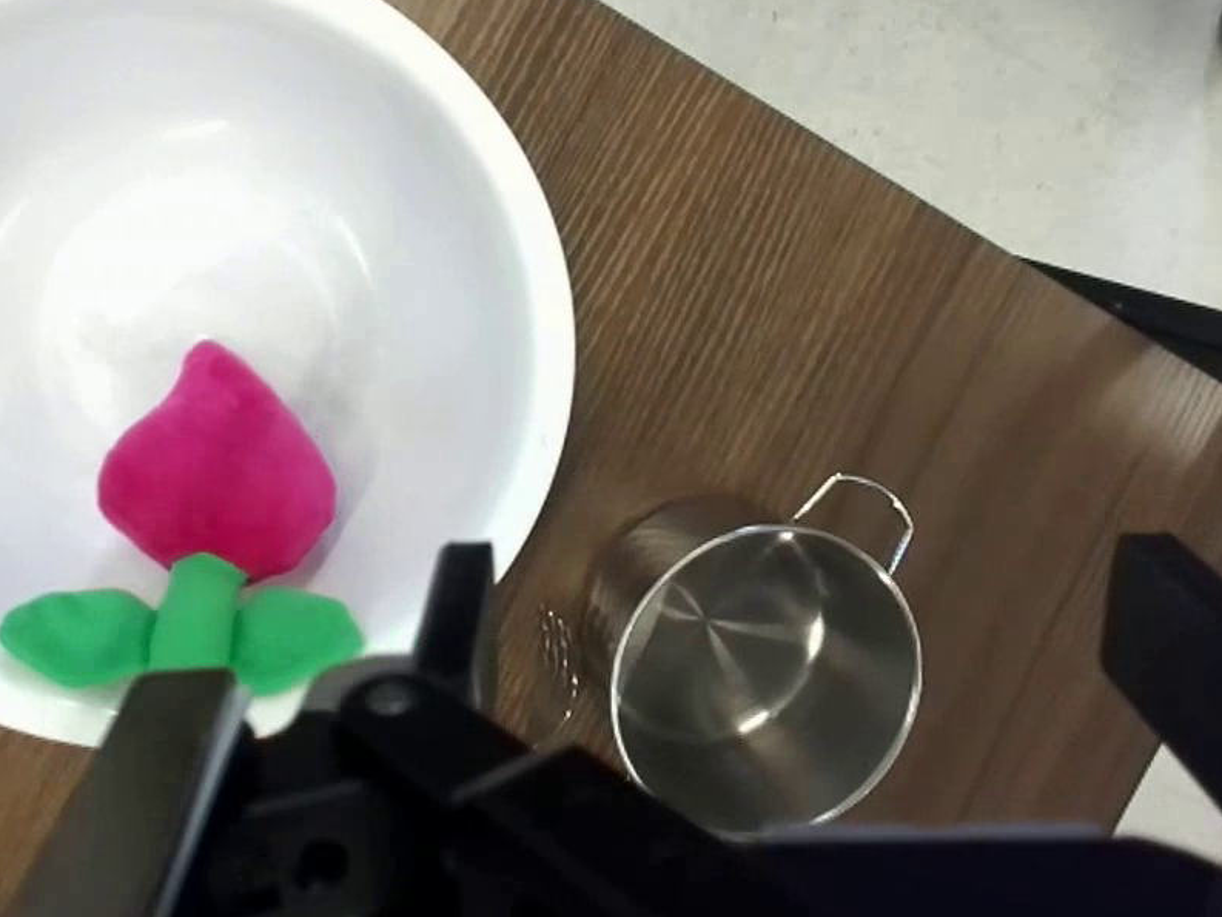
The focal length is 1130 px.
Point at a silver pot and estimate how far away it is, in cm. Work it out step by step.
Pixel: (752, 629)
Endpoints: (609, 684), (918, 634)
Span in pixels = √((918 - 609)² + (684 - 634)²) = 313 px
True span ≈ 10.7 cm
Depth = focal length × true span / span in pixels = 1130 × 10.7 / 313 = 38.6 cm
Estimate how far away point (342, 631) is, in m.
0.314
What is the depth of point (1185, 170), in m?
1.116
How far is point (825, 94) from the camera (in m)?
1.054
